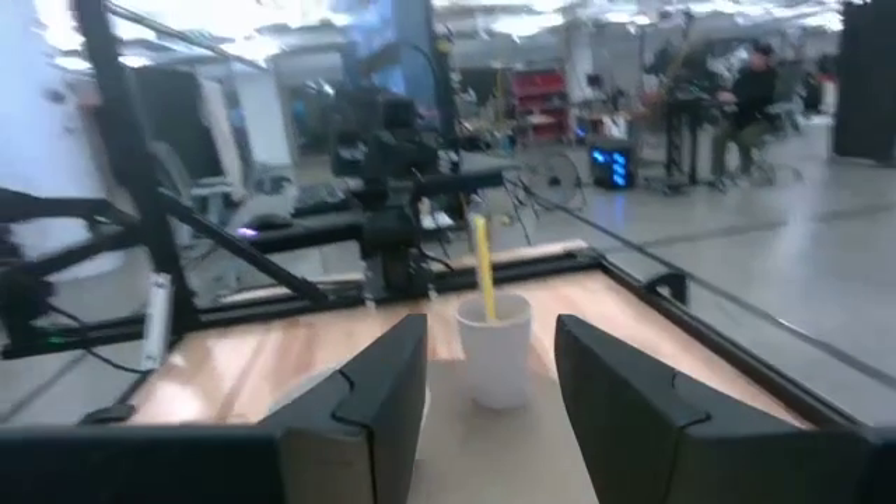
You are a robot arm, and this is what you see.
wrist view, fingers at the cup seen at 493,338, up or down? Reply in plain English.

For the jaws to point directly at the cup seen at 493,338, the camera frame direction is down.

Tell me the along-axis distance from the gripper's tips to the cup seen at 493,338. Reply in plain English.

Measured along the approach axis, the fingertips are short of the cup seen at 493,338 by 285 mm.

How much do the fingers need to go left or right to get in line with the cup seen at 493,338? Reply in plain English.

In the left-right direction, the cup seen at 493,338 is displaced from the claw by 32 mm to the right.

